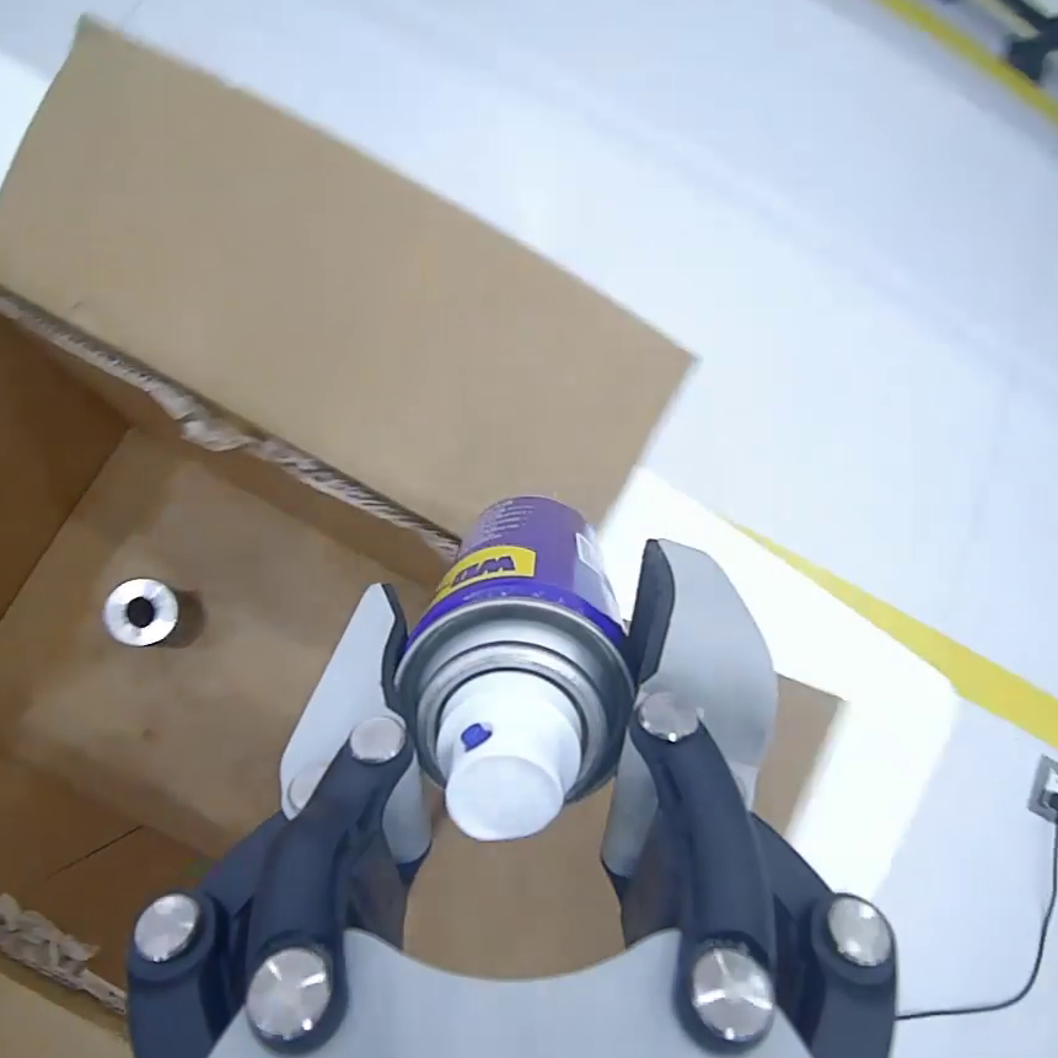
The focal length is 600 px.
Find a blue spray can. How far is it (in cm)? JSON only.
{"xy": [515, 686], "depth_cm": 9.4}
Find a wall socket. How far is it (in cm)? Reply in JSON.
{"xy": [1056, 785], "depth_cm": 116.2}
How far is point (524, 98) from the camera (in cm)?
125.5
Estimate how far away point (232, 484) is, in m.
0.39
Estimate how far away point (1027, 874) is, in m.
1.11
